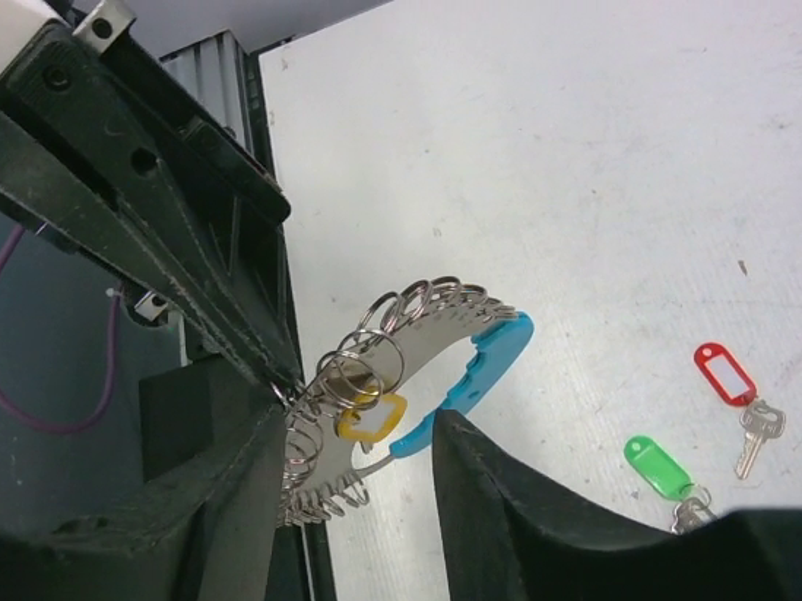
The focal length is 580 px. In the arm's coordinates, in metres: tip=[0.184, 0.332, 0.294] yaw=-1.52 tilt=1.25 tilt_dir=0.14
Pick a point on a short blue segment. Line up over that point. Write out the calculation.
Short blue segment: at (500, 344)
Going straight down, the gripper lands at: (475, 517)
Offset right in the image ≈ 0.035 m
Offset up in the image ≈ 0.041 m
Image right, in the arm's axes = (cos(yaw), sin(yaw)) = (cos(-1.52), sin(-1.52)) = (0.051, -0.999)
Image up, in the arm's axes = (-sin(yaw), cos(yaw)) = (0.999, 0.051)
Move = offset right * image right + offset up * image up = 0.035 * (0.051, -0.999) + 0.041 * (0.999, 0.051) = (0.043, -0.033) m
Goal = tip + move = (0.184, 0.332) + (0.043, -0.033) = (0.227, 0.299) m
Length of the move = sqrt(0.043^2 + (-0.033)^2) = 0.054 m
Lined up before the move (within 0.02 m)? 0.054 >= 0.02, so no
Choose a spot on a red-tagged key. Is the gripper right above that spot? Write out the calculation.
Red-tagged key: at (734, 386)
Going straight down, the gripper lands at: (475, 517)
Offset right in the image ≈ 0.181 m
Offset up in the image ≈ 0.080 m
Image right, in the arm's axes = (cos(yaw), sin(yaw)) = (cos(-1.52), sin(-1.52)) = (0.051, -0.999)
Image up, in the arm's axes = (-sin(yaw), cos(yaw)) = (0.999, 0.051)
Move = offset right * image right + offset up * image up = 0.181 * (0.051, -0.999) + 0.080 * (0.999, 0.051) = (0.089, -0.177) m
Goal = tip + move = (0.184, 0.332) + (0.089, -0.177) = (0.273, 0.155) m
Length of the move = sqrt(0.089^2 + (-0.177)^2) = 0.198 m
Lined up (within 0.02 m)? 0.198 >= 0.02, so no
